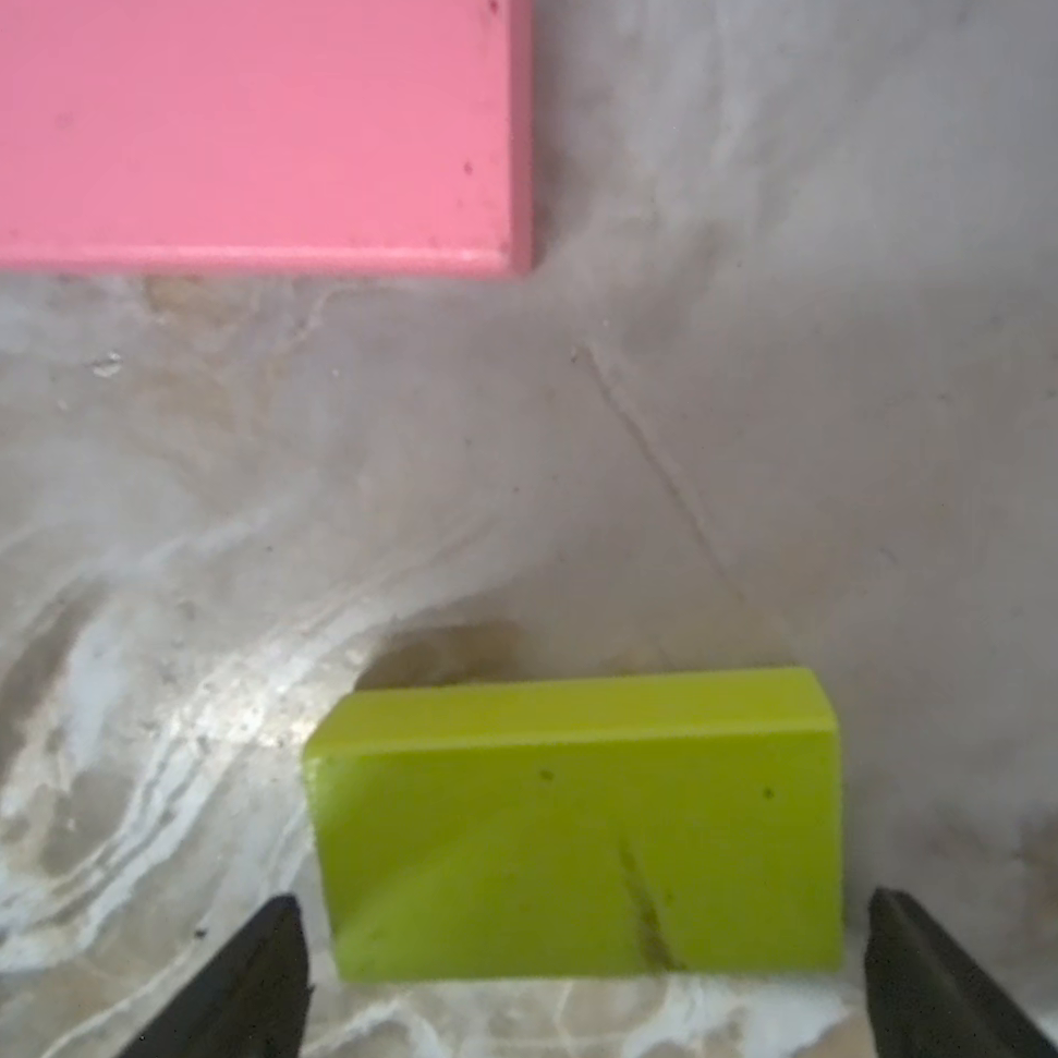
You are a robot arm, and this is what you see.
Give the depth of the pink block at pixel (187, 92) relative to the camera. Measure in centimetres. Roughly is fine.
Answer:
7 centimetres
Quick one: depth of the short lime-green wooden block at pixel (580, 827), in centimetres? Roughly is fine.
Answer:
8 centimetres
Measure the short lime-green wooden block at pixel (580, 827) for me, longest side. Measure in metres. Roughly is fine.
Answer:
0.06 metres
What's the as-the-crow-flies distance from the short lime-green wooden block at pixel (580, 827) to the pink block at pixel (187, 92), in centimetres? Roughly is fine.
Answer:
8 centimetres
